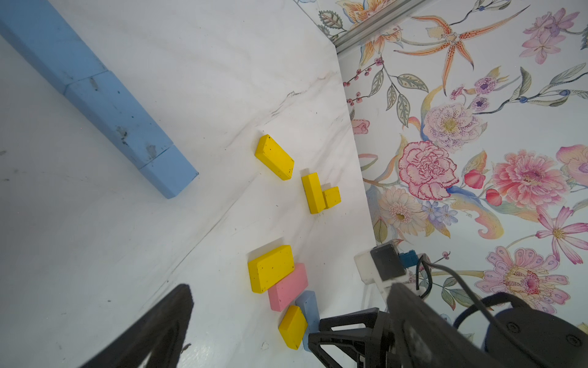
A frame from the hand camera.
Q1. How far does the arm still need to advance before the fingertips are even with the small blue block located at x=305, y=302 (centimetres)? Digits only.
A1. 11

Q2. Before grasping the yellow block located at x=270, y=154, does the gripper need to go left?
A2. Yes.

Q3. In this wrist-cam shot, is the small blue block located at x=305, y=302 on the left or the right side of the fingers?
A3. right

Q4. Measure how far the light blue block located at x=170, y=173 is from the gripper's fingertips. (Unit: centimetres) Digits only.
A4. 13

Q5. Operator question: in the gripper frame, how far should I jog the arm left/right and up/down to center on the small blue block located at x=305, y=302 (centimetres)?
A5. right 2, then down 16

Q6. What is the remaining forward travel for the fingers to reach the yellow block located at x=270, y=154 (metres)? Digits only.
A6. 0.19

